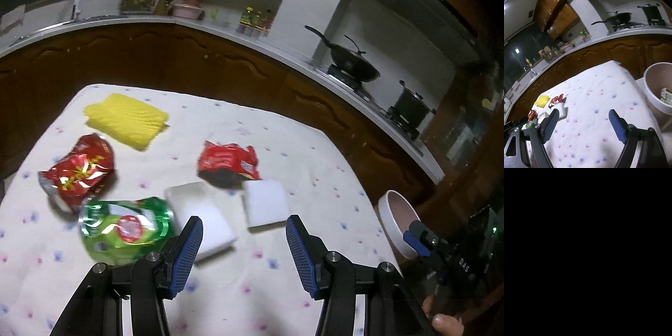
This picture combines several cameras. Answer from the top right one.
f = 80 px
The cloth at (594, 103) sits 26.1 cm from the camera.
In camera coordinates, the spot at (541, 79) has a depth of 126.2 cm.
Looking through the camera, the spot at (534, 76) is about 154.3 cm away.
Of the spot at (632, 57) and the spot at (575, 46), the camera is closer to the spot at (632, 57).
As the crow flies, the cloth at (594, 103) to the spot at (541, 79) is 132.9 cm.
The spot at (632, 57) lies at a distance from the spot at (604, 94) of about 59.7 cm.
